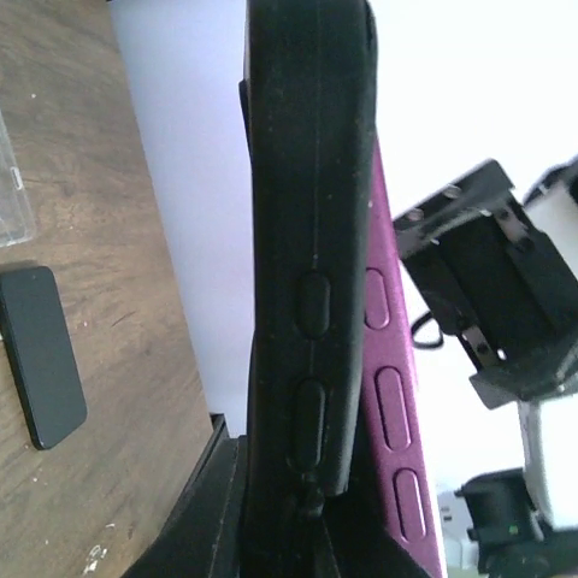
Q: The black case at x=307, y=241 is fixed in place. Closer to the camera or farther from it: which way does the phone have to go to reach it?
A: closer
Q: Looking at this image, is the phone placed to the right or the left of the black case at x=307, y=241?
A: left
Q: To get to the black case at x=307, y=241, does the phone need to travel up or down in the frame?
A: up
